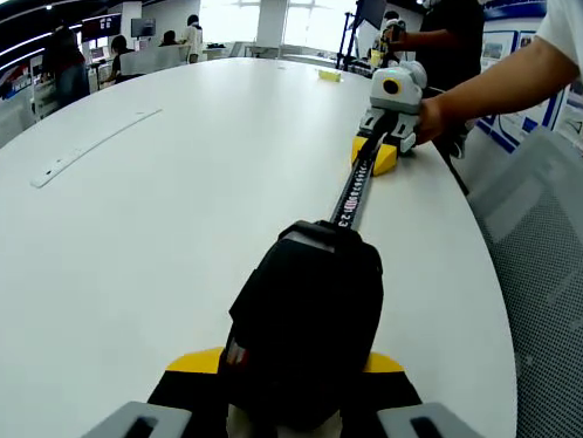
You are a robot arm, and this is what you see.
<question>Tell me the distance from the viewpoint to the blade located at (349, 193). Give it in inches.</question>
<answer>I'd say 9.6 inches.</answer>
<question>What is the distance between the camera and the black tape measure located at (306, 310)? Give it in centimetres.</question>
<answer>I'd estimate 6.6 centimetres.</answer>
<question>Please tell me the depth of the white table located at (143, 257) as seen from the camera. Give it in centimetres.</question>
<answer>16.0 centimetres.</answer>
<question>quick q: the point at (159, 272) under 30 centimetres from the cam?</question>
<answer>yes</answer>
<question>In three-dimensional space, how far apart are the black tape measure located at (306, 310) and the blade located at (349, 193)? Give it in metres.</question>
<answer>Around 0.192 metres, point to point.</answer>
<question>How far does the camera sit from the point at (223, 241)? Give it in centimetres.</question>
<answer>It's 18.4 centimetres away.</answer>
